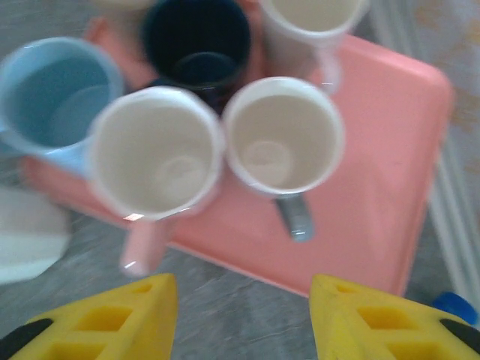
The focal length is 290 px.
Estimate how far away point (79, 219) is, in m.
0.282
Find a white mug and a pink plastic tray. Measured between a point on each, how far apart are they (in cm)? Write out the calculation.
White mug: at (157, 148), depth ~ 24.9 cm
Pink plastic tray: at (394, 99), depth ~ 31.4 cm
Difference in the image plane ~ 24.3 cm
Depth difference = 31.4 - 24.9 = 6.5 cm
Straight-line distance = sqrt(difference in the image plane**2 + depth difference**2) = sqrt(24.3**2 + 6.5**2) = 25.2 cm
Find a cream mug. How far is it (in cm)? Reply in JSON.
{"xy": [304, 30], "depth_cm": 21.3}
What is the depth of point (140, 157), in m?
0.233
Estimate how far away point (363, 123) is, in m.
0.308
